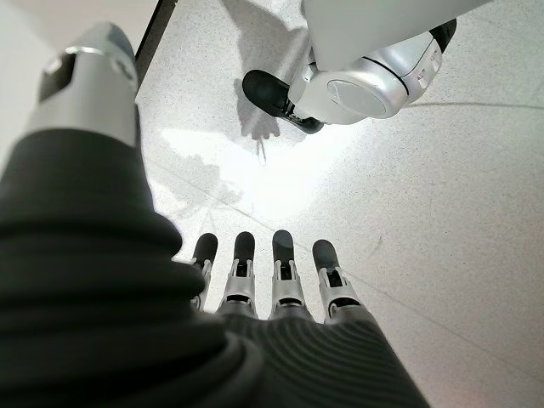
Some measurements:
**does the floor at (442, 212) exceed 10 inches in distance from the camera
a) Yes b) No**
a

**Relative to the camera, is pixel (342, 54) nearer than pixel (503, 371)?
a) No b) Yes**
b

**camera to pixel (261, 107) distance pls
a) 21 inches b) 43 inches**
a

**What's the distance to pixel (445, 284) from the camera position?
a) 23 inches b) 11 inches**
a

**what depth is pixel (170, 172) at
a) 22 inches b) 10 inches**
a

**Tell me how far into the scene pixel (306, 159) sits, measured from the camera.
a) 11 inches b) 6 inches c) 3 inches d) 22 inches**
d

